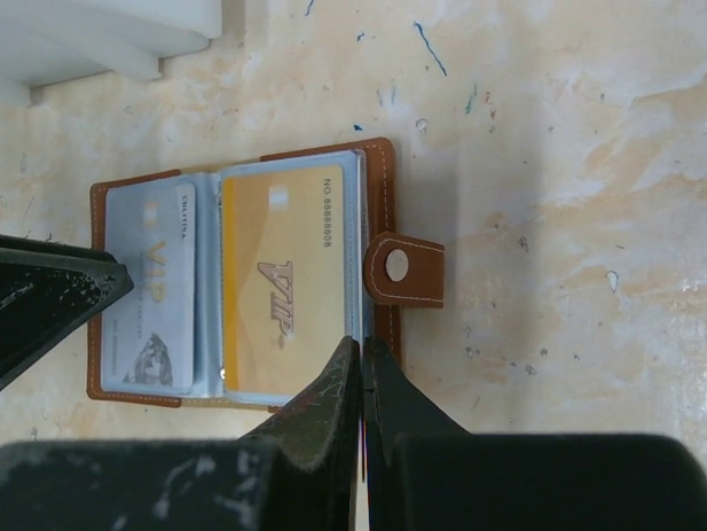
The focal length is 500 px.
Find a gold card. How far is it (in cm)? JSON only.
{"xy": [283, 270], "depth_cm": 18.5}
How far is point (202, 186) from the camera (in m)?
0.204
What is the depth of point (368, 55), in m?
0.190
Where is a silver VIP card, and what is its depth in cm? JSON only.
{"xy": [151, 234], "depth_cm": 21.4}
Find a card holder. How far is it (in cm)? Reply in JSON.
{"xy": [401, 258], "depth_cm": 15.9}
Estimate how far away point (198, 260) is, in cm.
20.5
